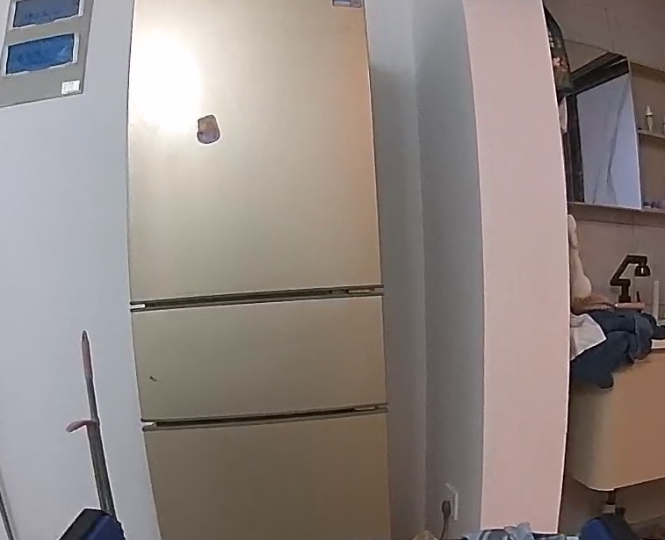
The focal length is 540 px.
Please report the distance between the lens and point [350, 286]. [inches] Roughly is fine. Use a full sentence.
From where the picture was taken, point [350, 286] is about 44 in away.

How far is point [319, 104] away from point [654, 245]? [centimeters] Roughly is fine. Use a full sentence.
The direct distance between point [319, 104] and point [654, 245] works out to 141 cm.

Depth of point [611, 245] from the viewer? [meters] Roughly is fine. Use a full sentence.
In this image, the depth of point [611, 245] is roughly 1.75 m.

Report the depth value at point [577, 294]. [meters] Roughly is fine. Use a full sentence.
The distance between the lens and point [577, 294] is 1.30 m.

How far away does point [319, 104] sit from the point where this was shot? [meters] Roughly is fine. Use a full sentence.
Relative to the camera, point [319, 104] sits at a depth of 1.13 m.

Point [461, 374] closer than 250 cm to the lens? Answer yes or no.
Yes.

